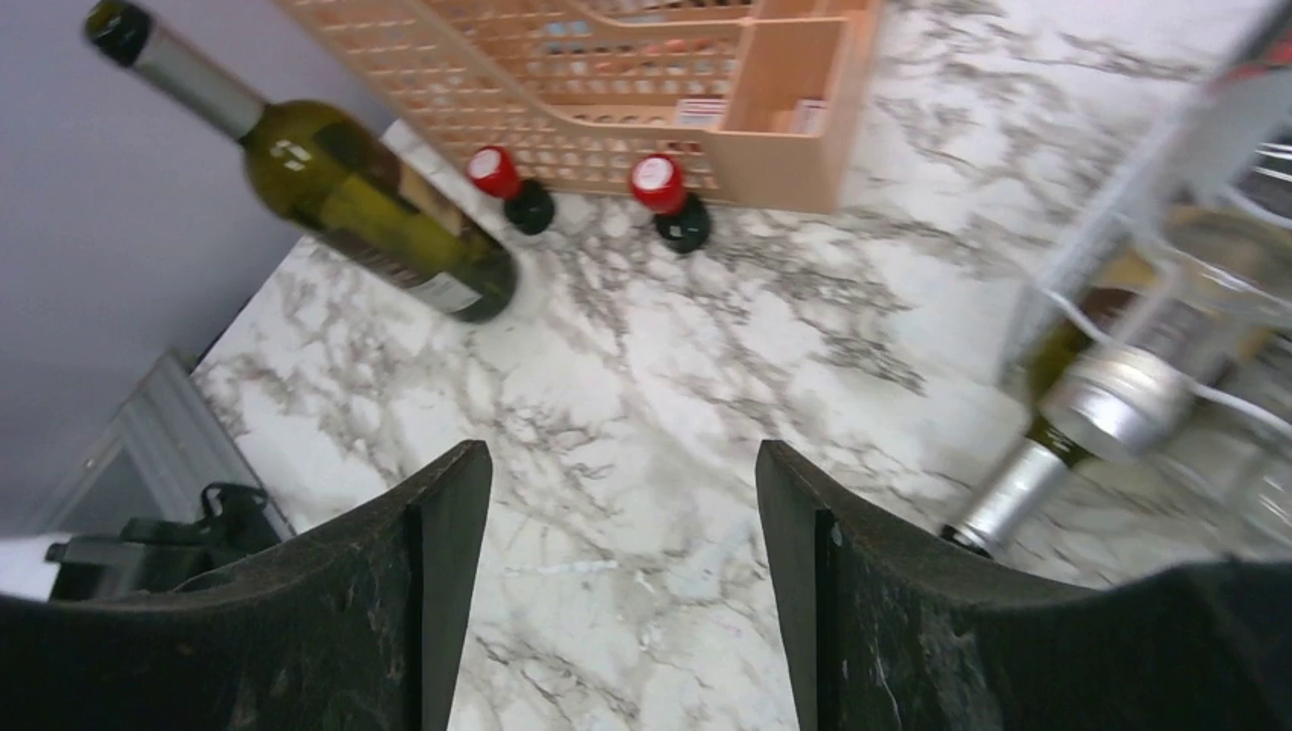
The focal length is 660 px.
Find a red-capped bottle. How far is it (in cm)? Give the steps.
Position in the image: (491, 168)
Endpoints: (476, 153), (548, 225)
Size in pixels = √((548 - 476)² + (225 - 153)²) = 102 px
Real size ≈ 7.9 cm
Distance = focal length · real size / size in pixels = 660 · 7.9 / 102 = 51.1 cm
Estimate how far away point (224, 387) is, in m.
0.62
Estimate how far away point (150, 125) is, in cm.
54.2
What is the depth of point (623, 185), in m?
0.50
